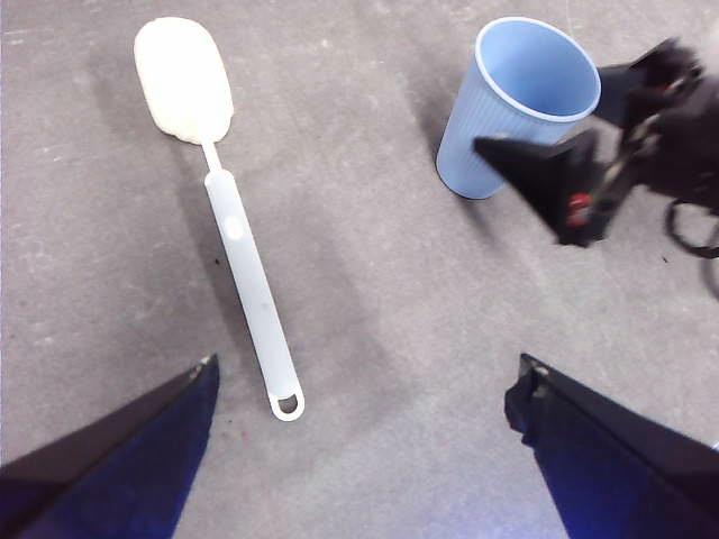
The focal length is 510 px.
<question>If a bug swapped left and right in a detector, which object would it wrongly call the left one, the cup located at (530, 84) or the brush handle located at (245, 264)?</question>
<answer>The cup</answer>
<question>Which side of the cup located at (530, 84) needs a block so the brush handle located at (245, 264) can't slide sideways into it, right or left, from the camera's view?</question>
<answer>Left</answer>
